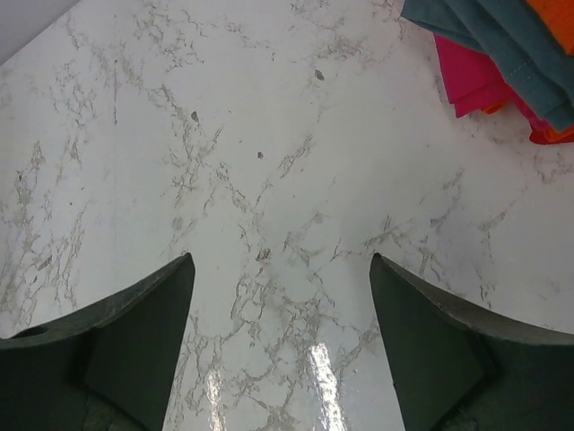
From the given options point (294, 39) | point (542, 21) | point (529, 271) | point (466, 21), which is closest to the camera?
point (542, 21)

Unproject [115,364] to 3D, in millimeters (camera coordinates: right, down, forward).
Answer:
(-40, 35, 82)

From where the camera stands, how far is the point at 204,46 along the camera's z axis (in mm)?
361

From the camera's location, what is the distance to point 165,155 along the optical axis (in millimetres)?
344

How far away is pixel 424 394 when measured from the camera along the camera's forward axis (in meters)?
0.093

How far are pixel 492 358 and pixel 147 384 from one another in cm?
8.9

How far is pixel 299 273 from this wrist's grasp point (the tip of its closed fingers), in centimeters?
10.0

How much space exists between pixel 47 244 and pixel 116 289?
139 mm

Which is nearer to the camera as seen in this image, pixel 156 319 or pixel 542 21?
pixel 156 319

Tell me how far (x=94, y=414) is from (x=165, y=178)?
0.283 m

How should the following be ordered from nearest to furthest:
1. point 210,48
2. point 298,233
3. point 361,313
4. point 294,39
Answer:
point 361,313
point 298,233
point 294,39
point 210,48

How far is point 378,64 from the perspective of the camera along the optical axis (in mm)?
262

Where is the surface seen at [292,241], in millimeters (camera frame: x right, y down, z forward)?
(5, 18, 255)

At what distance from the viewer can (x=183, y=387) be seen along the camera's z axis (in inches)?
10.43

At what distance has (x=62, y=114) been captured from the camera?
1.505 feet

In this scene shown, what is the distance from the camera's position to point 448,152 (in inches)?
8.73

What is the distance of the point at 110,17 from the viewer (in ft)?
1.536

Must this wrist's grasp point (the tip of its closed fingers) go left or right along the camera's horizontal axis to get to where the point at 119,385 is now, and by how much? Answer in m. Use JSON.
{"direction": "left", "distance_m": 0.038}

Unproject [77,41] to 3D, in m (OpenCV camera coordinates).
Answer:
(-0.296, -0.248, 0.494)

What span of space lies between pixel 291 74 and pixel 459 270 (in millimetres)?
203

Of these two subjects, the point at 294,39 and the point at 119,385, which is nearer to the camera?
the point at 119,385

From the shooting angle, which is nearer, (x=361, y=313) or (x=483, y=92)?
(x=483, y=92)

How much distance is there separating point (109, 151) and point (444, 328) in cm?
39.7

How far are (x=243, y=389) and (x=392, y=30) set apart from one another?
0.932 ft

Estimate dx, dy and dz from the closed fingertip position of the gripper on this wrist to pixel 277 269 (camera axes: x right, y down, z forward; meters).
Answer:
(-0.004, 0.018, 0.106)

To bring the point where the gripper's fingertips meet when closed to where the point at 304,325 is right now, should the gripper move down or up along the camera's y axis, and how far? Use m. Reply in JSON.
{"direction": "down", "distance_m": 0.052}

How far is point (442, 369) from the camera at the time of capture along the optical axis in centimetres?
8.3
